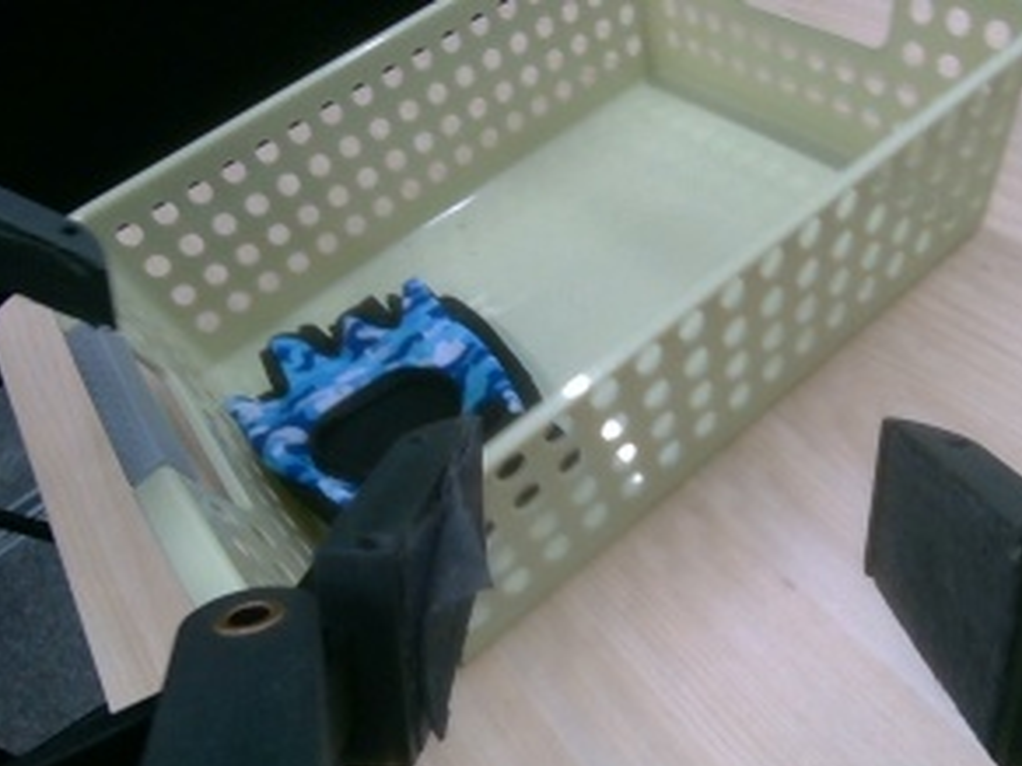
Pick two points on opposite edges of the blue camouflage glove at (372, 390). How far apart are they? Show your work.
Real size ≈ 9.1 cm
Endpoints: (257, 450), (490, 329)
Size in the image = √((490 − 257)² + (450 − 329)²) = 263 px
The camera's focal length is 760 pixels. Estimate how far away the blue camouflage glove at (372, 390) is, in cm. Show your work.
Distance from the camera = focal length × real size ÷ size in the image = 760 × 9.1 ÷ 263 = 26.3 cm
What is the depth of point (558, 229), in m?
0.337
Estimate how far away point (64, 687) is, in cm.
104.7
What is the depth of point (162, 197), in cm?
28.4
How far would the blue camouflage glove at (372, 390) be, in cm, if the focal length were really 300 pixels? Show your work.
Distance from the camera = focal length × real size ÷ size in the image = 300 × 9.1 ÷ 263 = 10.4 cm
